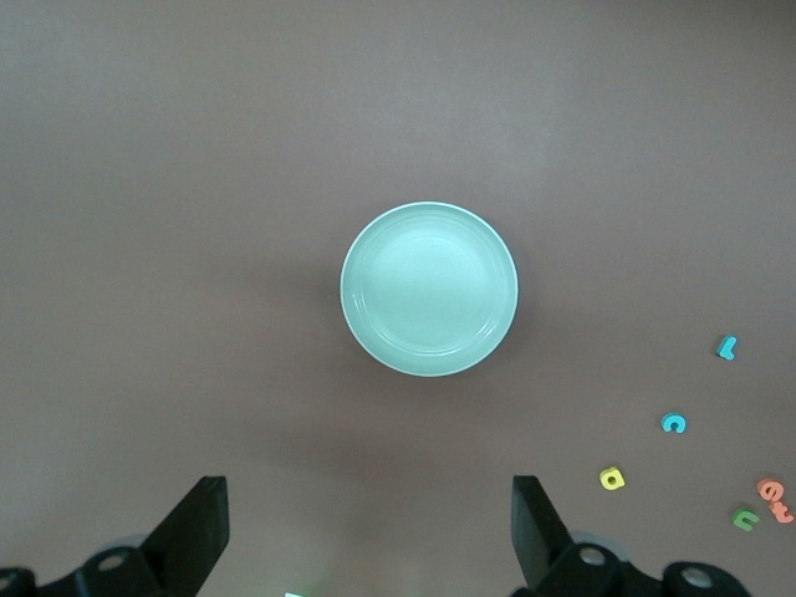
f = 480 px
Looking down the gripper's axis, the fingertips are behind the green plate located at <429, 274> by 39.1 centimeters.
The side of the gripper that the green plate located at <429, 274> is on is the right.
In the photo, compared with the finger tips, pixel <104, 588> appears lower.
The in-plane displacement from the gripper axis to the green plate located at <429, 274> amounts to 4.1 centimeters to the right and 6.2 centimeters up.
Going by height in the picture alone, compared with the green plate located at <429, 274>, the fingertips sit lower.
